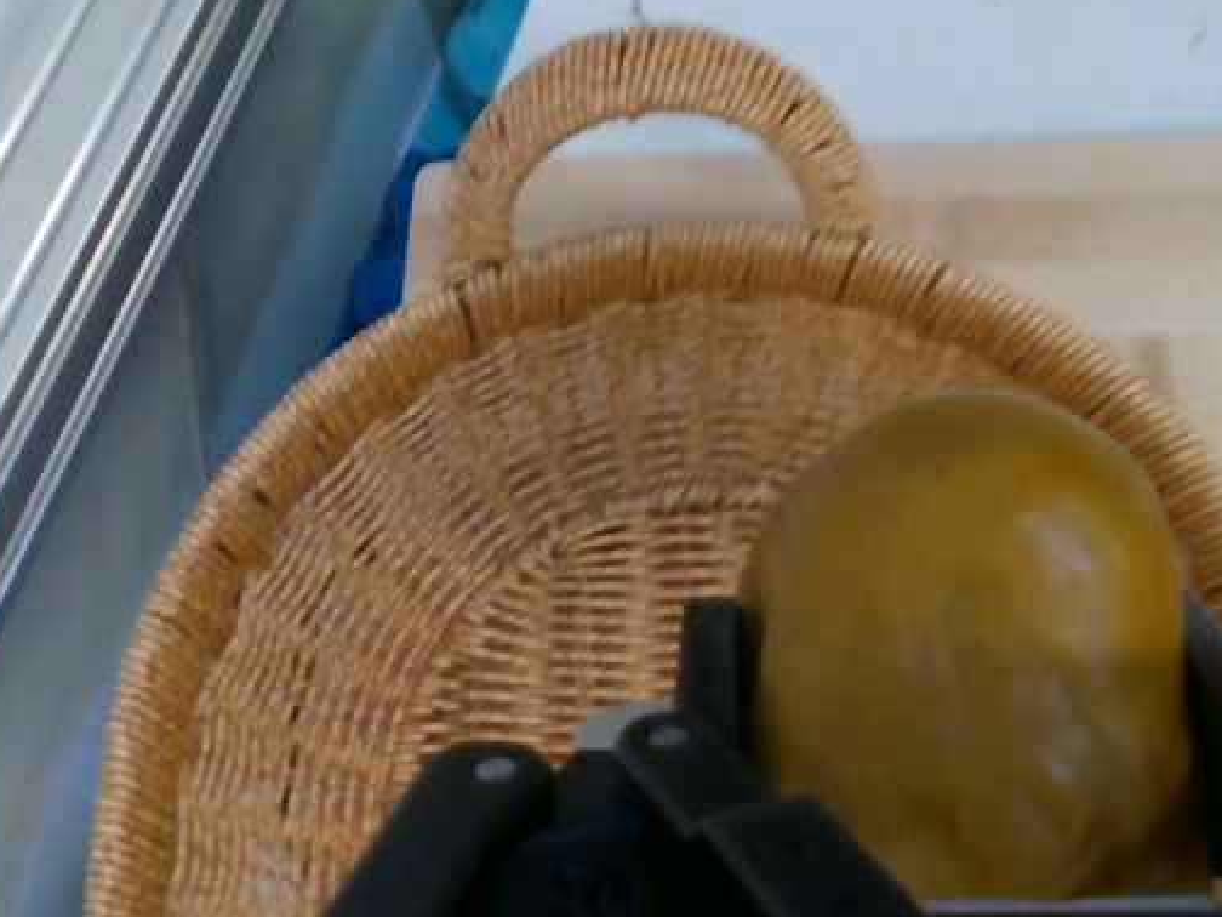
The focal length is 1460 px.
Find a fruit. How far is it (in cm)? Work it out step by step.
Position in the image: (980, 634)
Edges: (754, 662), (1185, 635)
Span in pixels = √((1185 - 754)² + (662 - 635)²) = 432 px
Physical span ≈ 4.7 cm
Depth = focal length × physical span / span in pixels = 1460 × 4.7 / 432 = 15.9 cm
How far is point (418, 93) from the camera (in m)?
0.973
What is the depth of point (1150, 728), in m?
0.154
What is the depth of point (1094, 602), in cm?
15.5
